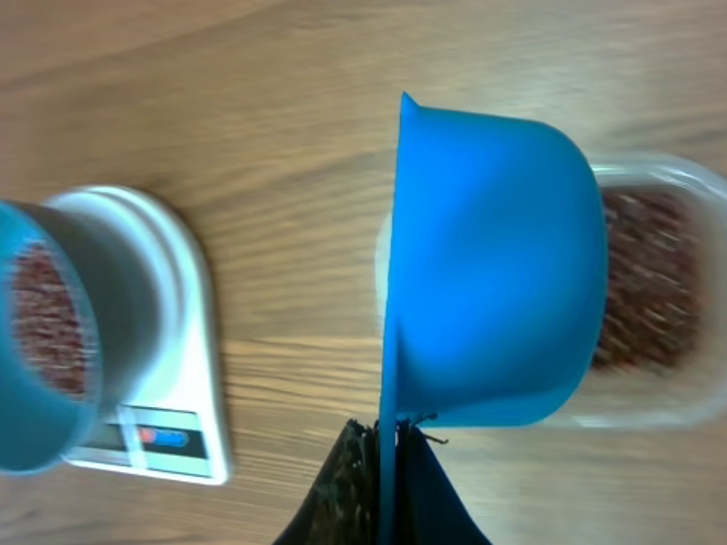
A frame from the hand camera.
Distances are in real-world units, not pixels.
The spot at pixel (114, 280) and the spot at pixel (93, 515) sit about 26.6 centimeters from each other.
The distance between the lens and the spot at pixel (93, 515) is 43.8 centimeters.
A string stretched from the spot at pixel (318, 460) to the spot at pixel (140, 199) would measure 22.0 centimeters.
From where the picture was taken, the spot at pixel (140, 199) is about 34.4 centimeters away.
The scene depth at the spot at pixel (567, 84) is 25.8 centimeters.
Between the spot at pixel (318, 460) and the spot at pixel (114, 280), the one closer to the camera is the spot at pixel (114, 280).
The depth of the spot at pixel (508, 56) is 26.6 centimeters.
